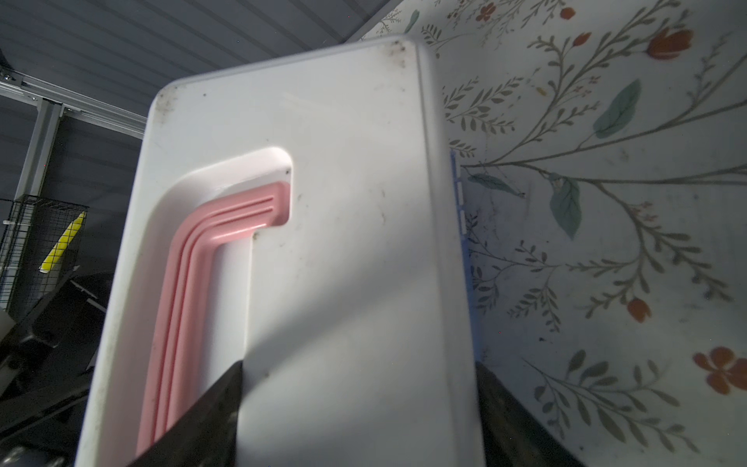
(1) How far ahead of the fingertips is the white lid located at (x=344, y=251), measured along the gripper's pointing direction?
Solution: About 0.011 m.
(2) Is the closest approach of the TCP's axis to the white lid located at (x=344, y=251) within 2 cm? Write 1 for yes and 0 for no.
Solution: 0
